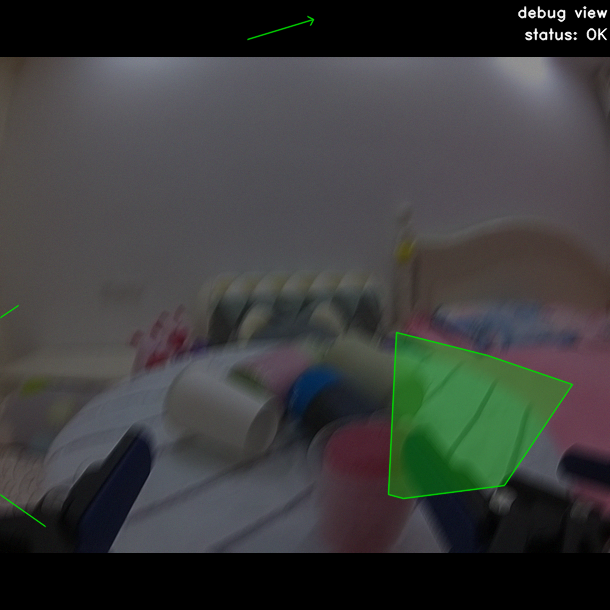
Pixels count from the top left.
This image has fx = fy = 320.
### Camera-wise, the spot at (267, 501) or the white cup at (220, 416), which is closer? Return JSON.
{"value": "spot at (267, 501)"}

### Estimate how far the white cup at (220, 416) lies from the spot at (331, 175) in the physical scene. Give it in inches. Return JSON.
{"value_in": 50.2}

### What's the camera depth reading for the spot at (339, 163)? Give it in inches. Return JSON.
{"value_in": 51.8}

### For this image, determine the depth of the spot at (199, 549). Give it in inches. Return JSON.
{"value_in": 5.7}

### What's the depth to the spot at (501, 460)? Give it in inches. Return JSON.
{"value_in": 8.7}

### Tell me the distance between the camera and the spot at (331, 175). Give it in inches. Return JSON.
{"value_in": 52.1}

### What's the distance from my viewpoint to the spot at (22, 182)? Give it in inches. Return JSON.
{"value_in": 48.1}

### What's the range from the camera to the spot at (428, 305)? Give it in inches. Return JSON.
{"value_in": 55.0}

